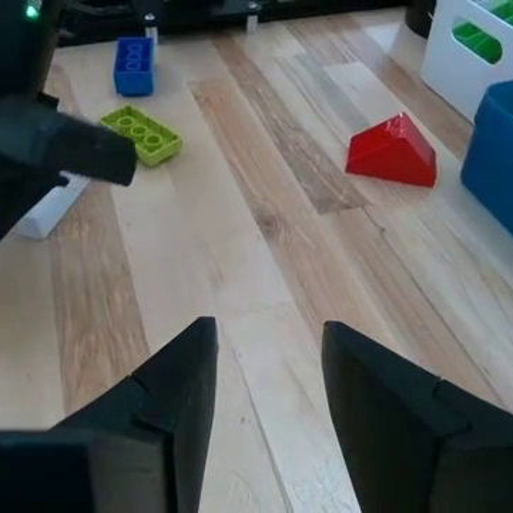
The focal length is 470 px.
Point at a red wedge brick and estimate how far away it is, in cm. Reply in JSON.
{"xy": [394, 151], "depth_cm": 32.6}
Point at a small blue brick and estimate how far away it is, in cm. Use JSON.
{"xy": [133, 64], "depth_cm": 39.6}
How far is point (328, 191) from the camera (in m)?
0.333
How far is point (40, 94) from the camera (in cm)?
22.6
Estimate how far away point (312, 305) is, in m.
0.270
